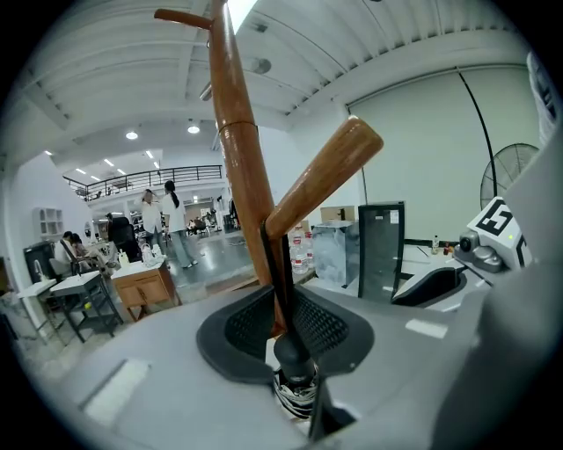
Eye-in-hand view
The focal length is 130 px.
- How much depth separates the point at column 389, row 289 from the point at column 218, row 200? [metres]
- 5.28 m
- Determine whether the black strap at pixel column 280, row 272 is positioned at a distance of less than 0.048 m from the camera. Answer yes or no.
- No
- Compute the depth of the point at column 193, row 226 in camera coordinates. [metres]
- 5.31 m
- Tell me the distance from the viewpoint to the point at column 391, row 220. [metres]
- 0.85 m
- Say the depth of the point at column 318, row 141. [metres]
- 1.90 m
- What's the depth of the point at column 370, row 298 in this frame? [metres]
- 1.07 m
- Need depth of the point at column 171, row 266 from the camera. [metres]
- 2.03 m
